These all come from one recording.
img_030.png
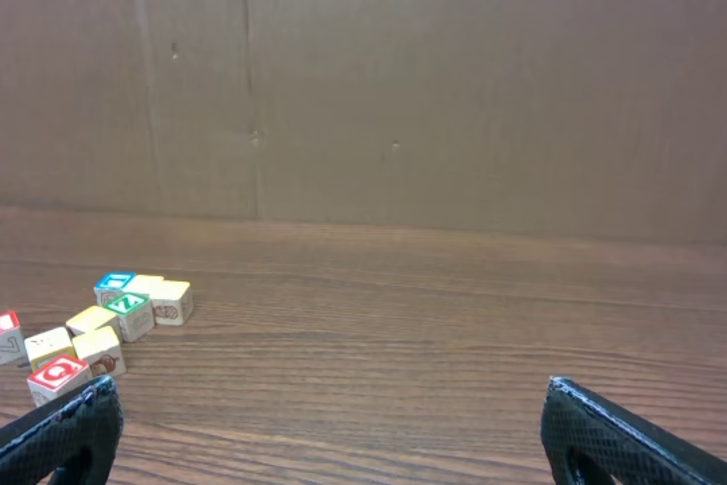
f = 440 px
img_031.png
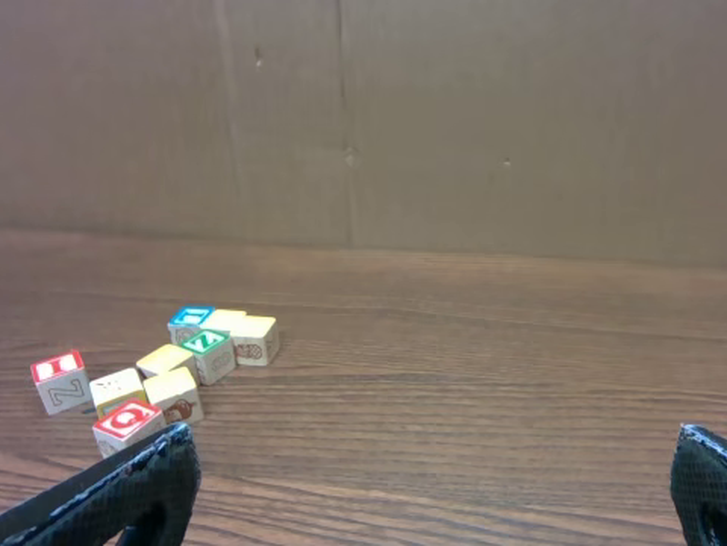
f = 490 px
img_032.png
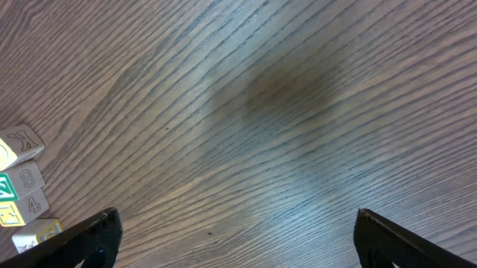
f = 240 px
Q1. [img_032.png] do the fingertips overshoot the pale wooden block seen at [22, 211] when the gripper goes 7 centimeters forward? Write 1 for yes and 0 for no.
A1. 0

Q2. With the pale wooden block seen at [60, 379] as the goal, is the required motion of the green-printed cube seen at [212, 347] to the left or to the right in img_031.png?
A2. left

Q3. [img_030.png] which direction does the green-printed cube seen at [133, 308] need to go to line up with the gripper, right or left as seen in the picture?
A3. right

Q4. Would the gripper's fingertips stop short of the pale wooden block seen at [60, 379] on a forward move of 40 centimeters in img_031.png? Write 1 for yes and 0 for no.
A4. 0

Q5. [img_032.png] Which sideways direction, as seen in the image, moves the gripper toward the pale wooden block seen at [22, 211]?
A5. left

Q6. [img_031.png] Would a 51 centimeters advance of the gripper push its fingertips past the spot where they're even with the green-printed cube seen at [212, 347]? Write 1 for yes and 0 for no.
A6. 1

